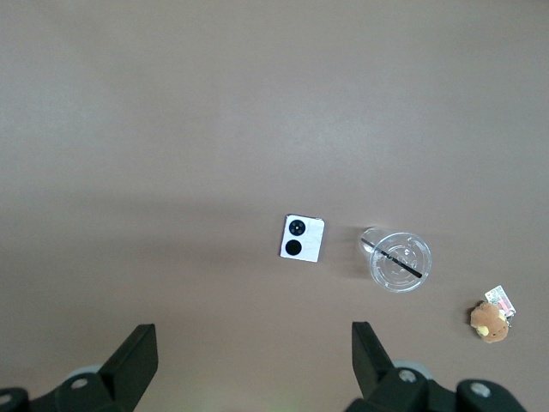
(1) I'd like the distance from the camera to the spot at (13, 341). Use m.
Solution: I'd say 0.674 m.
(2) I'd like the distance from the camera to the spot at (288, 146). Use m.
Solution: I'd say 0.630 m.
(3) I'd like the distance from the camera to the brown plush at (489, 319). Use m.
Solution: I'd say 0.649 m.
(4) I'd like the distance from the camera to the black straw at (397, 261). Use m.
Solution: I'd say 0.546 m.
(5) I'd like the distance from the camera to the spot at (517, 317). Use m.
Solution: I'd say 0.677 m.
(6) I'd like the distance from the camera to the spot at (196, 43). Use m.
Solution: I'd say 0.606 m.
